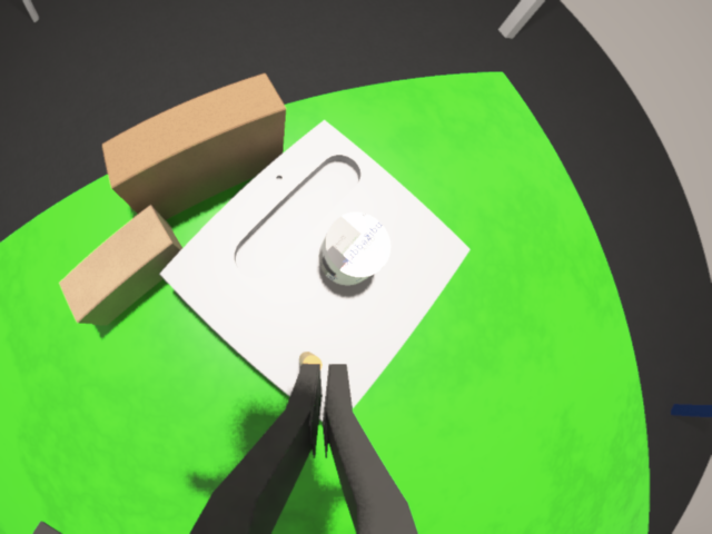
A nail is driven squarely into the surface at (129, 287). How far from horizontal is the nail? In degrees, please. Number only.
0

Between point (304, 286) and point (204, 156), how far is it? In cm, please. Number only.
10.2

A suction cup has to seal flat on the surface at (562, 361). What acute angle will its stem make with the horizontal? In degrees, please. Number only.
90

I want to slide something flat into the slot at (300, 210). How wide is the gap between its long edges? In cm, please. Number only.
2.8

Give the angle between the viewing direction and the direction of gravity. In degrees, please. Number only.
18

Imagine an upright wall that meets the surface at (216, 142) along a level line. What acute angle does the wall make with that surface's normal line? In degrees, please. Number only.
90

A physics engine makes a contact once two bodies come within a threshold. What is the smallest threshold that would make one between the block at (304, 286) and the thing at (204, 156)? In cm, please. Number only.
0.6

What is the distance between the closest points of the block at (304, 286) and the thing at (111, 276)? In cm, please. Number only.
0.4

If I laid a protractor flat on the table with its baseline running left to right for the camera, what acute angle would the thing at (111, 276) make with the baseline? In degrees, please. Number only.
39

